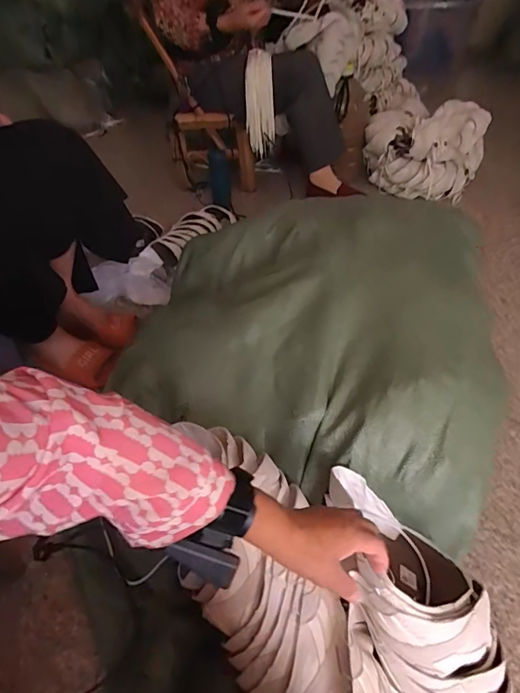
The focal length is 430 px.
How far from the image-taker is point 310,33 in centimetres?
126.8

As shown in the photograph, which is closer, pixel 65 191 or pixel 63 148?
pixel 63 148

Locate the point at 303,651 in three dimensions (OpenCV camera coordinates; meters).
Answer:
(0.051, 0.355, 0.502)

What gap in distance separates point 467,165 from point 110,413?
1.63m

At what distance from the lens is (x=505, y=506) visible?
763mm

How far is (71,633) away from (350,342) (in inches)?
24.41

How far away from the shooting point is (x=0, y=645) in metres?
0.67

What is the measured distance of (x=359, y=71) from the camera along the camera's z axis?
163.1 cm

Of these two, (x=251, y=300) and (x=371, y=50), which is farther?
(x=371, y=50)

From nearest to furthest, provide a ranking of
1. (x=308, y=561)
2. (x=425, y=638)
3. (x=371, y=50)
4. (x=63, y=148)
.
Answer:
1. (x=308, y=561)
2. (x=425, y=638)
3. (x=63, y=148)
4. (x=371, y=50)

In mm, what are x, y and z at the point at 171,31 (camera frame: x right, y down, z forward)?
(-228, -809, 1108)

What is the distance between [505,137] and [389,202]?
1473 millimetres

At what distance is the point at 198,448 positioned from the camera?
36.2cm

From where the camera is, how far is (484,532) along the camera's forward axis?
0.73 m

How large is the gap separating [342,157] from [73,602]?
151.0 centimetres

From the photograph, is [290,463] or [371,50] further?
[371,50]

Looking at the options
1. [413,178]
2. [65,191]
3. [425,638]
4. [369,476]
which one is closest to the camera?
[425,638]

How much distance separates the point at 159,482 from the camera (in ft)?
1.08

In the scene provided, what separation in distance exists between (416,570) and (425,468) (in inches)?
5.52

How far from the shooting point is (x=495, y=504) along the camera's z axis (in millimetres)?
765

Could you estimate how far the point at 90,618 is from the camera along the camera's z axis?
26.04 inches

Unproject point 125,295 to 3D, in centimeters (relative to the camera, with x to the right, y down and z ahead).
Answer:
(-36.5, -13.8, 117.3)

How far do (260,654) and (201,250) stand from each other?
2.509 feet
